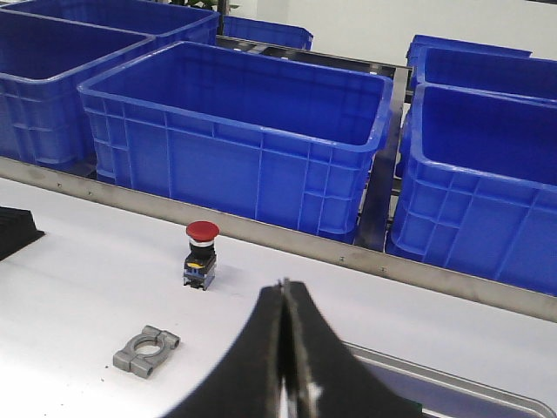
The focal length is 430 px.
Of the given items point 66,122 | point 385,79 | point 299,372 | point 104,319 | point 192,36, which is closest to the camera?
point 299,372

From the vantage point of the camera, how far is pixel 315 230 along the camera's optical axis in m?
0.615

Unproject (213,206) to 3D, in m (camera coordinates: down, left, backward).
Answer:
(0.012, 0.094, -0.647)

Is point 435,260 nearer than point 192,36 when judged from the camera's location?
Yes

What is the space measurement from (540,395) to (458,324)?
111 millimetres

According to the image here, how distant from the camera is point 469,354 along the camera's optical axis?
0.482 m

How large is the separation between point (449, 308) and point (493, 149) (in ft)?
1.188

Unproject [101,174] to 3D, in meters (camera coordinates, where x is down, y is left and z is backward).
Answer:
(-0.038, 0.275, -0.678)

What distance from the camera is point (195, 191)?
643 mm

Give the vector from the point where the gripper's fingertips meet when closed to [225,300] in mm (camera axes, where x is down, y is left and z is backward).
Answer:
(89, 62, -394)

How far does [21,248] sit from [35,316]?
13.9 centimetres

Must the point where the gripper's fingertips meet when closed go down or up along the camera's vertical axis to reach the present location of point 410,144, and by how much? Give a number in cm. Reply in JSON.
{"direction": "up", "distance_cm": 10.5}

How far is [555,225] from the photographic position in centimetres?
50.7

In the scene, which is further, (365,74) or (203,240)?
(365,74)

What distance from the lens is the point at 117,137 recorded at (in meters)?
0.629

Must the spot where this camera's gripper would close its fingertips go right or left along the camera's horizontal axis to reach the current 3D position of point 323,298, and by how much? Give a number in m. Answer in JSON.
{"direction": "right", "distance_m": 0.057}

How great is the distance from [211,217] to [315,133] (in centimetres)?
32.0

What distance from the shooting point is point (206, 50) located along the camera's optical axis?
0.846 meters

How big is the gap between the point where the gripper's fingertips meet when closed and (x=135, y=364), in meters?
0.333

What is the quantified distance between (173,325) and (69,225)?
25.9 cm

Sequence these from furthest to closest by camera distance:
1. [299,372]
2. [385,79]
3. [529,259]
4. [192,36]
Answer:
[192,36] → [385,79] → [529,259] → [299,372]

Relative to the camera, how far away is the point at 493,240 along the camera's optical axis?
54.2 cm

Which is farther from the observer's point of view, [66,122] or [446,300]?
[66,122]

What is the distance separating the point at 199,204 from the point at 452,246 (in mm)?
362

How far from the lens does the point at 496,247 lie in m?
0.546

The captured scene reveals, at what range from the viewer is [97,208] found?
0.671 meters

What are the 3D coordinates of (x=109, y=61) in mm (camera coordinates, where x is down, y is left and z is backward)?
(-233, 282, -730)
